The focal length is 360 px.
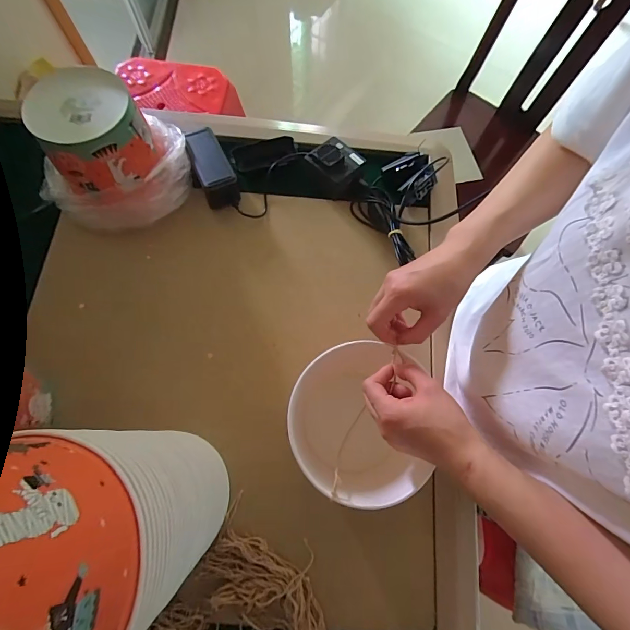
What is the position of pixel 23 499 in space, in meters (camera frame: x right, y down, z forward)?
(-0.133, 0.084, 0.165)

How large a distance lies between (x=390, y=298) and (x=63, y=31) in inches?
58.01

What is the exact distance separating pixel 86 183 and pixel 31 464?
1.459 feet

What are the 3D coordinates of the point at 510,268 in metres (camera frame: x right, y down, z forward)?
(0.236, -0.056, 0.438)

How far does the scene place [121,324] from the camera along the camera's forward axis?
1.746 ft

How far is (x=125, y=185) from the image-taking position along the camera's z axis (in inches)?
20.28

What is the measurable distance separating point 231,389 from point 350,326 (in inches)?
7.86

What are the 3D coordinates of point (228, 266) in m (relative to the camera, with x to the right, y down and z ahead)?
(-0.137, -0.077, 0.574)

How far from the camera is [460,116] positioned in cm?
110.2

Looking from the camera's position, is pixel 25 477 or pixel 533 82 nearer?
pixel 25 477

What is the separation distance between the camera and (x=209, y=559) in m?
0.44

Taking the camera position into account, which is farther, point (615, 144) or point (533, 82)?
point (533, 82)

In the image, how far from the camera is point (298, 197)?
0.60 m

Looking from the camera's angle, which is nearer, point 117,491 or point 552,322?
point 117,491

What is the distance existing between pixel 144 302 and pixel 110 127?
235 millimetres

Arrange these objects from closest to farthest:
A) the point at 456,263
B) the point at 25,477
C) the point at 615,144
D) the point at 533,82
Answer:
1. the point at 25,477
2. the point at 615,144
3. the point at 456,263
4. the point at 533,82

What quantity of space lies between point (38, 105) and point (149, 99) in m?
0.50

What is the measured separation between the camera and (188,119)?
25.23 inches

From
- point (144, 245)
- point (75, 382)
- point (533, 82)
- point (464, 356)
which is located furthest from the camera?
point (533, 82)

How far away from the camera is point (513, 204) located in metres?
0.34

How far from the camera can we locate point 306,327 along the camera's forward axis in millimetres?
558

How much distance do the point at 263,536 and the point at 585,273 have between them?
1.455ft

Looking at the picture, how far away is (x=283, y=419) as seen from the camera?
1.681 feet
